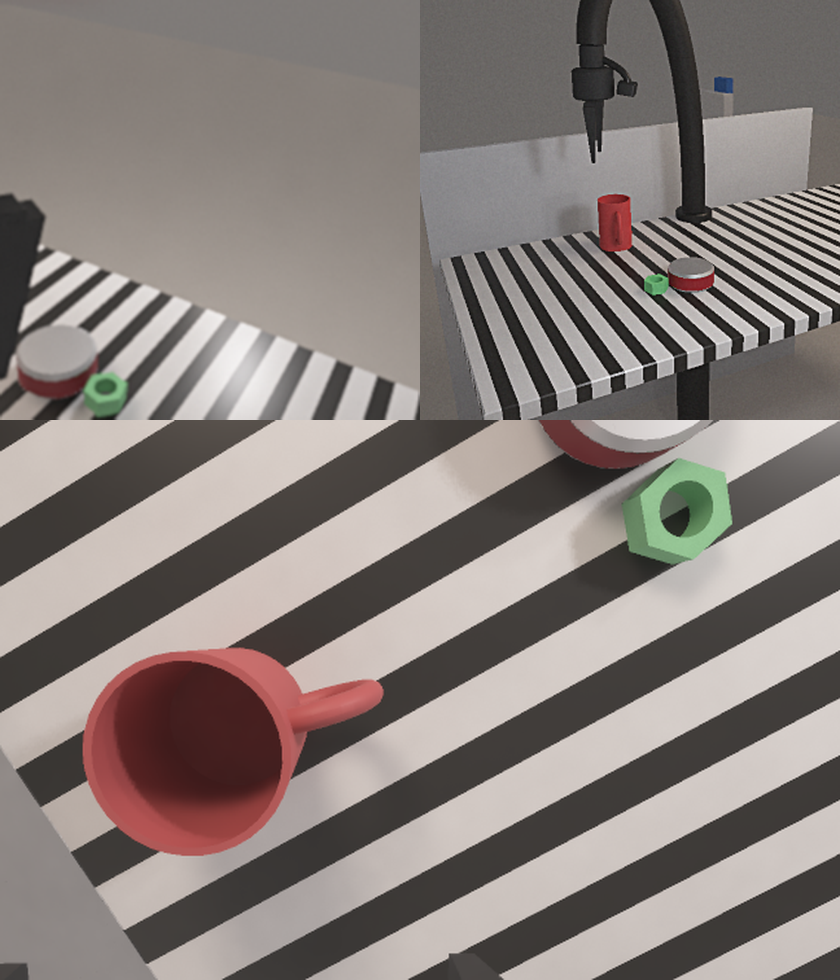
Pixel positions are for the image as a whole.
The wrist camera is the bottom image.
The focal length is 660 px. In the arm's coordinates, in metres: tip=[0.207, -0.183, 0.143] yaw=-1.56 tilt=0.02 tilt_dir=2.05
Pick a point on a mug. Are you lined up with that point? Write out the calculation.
Mug: at (203, 744)
Where the gripper would land: (302, 771)
Offset right in the picture ≈ -0.049 m
Offset up in the picture ≈ 0.015 m
Picture right, in the arm's axes = (cos(yaw), sin(yaw)) = (cos(-1.56), sin(-1.56)) = (0.011, -1.000)
Picture up, in the arm's axes = (-sin(yaw), cos(yaw)) = (1.000, 0.011)
Move = offset right × picture right + offset up × picture up = -0.049 × (0.011, -1.000) + 0.015 × (1.000, 0.011) = (0.014, 0.049) m
New position = tip + move = (0.207, -0.183) + (0.014, 0.049) = (0.221, -0.134) m
Distance to move = √(0.014² + 0.049²) = 0.051 m
Lined up (within 0.02 m)? 0.051 ≥ 0.02, so no
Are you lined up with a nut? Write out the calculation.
Nut: at (701, 502)
Where the gripper would land: (302, 771)
Offset right in the picture ≈ 0.186 m
Offset up in the picture ≈ 0.127 m
Picture right, in the arm's axes = (cos(yaw), sin(yaw)) = (cos(-1.56), sin(-1.56)) = (0.011, -1.000)
Picture up, in the arm's axes = (-sin(yaw), cos(yaw)) = (1.000, 0.011)
Move = offset right × picture right + offset up × picture up = 0.186 × (0.011, -1.000) + 0.127 × (1.000, 0.011) = (0.129, -0.185) m
New position = tip + move = (0.207, -0.183) + (0.129, -0.185) = (0.336, -0.368) m
Distance to move = √(0.129² + (-0.185)²) = 0.226 m
Lined up (within 0.02 m)? 0.226 ≥ 0.02, so no
